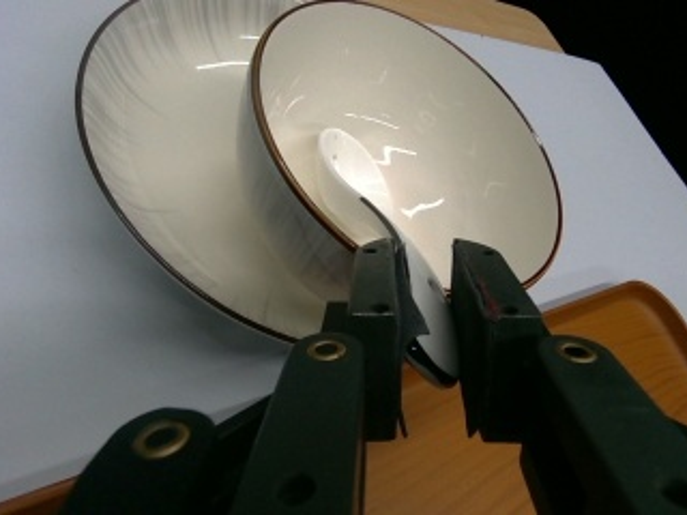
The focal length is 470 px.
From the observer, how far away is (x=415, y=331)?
3.38 inches

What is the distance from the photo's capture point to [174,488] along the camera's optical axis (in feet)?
0.17

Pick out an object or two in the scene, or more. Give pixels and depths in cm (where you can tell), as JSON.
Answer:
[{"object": "bowl", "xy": [460, 138], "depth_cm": 18.8}, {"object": "plate", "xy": [157, 138], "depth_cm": 17.8}, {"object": "white spoon", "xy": [351, 170]}]

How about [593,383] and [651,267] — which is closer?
[593,383]

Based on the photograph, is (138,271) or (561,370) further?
(138,271)

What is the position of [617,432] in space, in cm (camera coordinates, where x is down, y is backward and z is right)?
(2.0, -5.2, 3.2)

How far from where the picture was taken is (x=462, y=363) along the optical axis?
87 mm

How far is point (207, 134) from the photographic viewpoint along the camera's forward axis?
7.57 inches

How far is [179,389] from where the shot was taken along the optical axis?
0.15 meters

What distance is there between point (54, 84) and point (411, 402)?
180 millimetres

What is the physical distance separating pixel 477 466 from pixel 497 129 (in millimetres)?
134

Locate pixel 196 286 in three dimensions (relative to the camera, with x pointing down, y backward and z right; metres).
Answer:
(0.008, -0.136, -0.041)

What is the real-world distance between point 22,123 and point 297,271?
113mm

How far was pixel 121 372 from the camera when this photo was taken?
143 millimetres

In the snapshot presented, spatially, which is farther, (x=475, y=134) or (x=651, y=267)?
(x=651, y=267)

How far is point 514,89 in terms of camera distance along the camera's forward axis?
0.36 meters

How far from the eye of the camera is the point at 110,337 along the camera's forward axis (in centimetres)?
14.6

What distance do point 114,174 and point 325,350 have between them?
0.11 m
